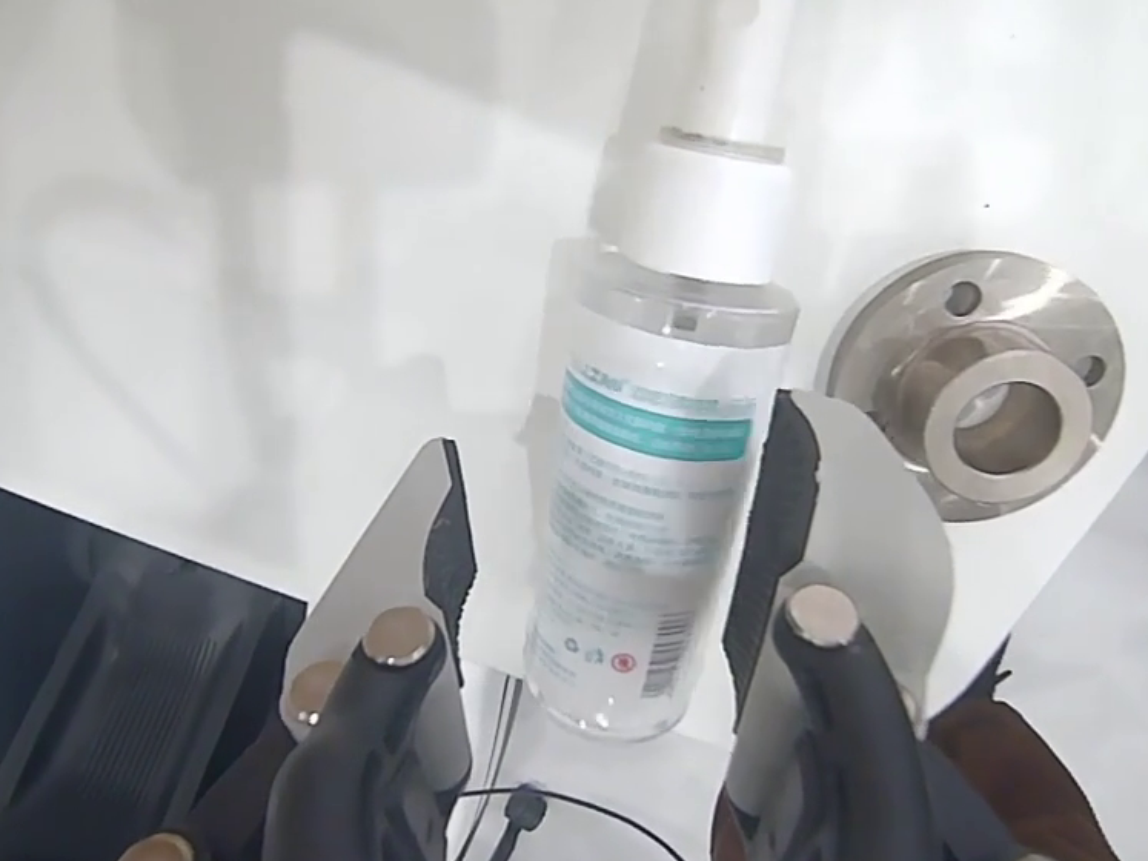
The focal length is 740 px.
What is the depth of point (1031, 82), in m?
0.13
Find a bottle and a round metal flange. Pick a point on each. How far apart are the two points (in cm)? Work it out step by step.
Bottle: at (683, 325), depth ≈ 9.3 cm
Round metal flange: at (984, 359), depth ≈ 12.7 cm
Gap across the image ≈ 5.6 cm
Depth gap = 12.7 − 9.3 = 3.4 cm
Distance = √(gap across the image² + depth gap²) = √(5.6² + 3.4²) = 6.6 cm
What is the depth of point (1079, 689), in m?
0.92
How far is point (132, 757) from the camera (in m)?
0.60
